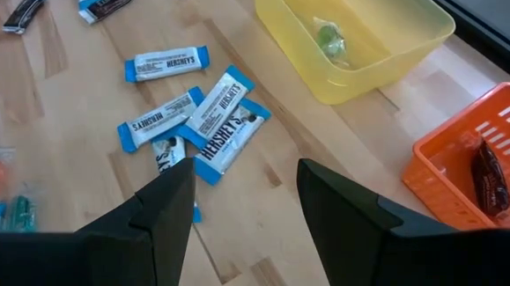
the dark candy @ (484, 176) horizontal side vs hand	right
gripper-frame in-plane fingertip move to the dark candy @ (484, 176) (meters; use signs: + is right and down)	(0.20, 0.07)
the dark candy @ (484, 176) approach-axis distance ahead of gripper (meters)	0.11
